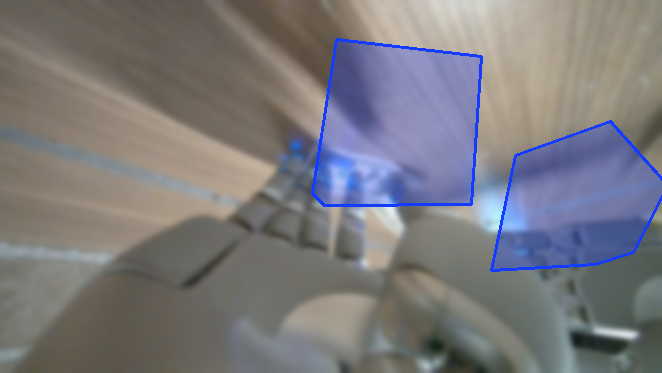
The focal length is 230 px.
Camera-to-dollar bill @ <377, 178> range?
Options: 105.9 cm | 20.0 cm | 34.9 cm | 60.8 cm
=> 20.0 cm
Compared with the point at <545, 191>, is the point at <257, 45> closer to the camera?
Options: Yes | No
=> Yes
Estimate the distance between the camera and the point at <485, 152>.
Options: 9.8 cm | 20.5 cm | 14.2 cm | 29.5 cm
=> 20.5 cm
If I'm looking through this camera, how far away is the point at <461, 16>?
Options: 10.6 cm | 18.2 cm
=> 10.6 cm
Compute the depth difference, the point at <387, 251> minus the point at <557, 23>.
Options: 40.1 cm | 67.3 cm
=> 40.1 cm
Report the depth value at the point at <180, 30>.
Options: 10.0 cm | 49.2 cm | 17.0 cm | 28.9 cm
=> 10.0 cm
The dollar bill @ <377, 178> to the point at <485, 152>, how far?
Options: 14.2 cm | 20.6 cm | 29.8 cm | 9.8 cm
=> 9.8 cm
